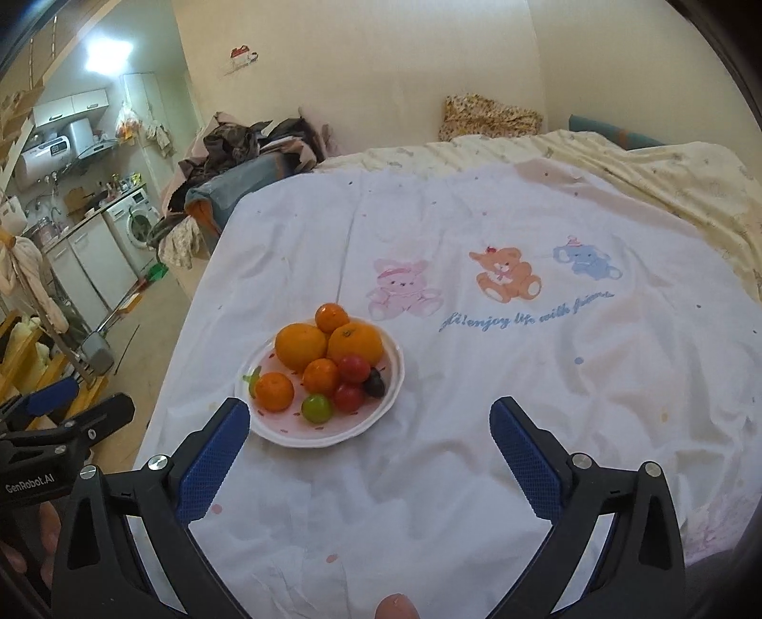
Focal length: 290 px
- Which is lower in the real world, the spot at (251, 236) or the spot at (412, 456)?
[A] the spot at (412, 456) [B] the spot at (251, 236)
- A
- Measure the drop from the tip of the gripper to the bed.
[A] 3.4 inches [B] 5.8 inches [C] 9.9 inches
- B
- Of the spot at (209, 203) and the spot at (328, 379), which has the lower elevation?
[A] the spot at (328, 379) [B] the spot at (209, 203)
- A
